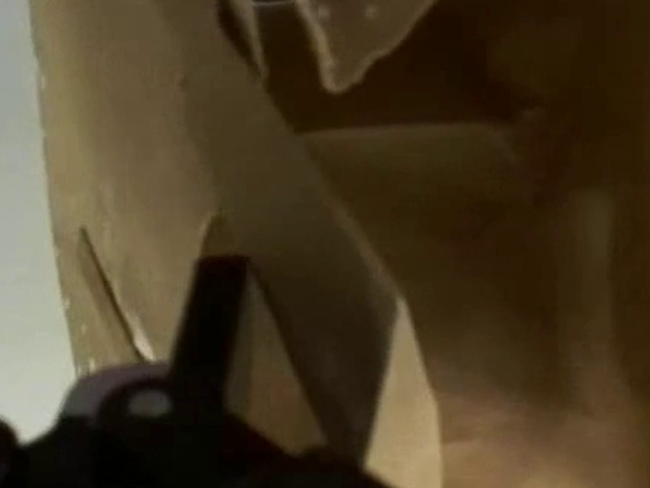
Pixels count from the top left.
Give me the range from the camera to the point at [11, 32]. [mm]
715
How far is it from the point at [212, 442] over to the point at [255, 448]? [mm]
5
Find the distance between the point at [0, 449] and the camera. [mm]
109
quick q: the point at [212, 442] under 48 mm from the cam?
No.
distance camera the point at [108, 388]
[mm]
119
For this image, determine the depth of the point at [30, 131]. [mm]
663
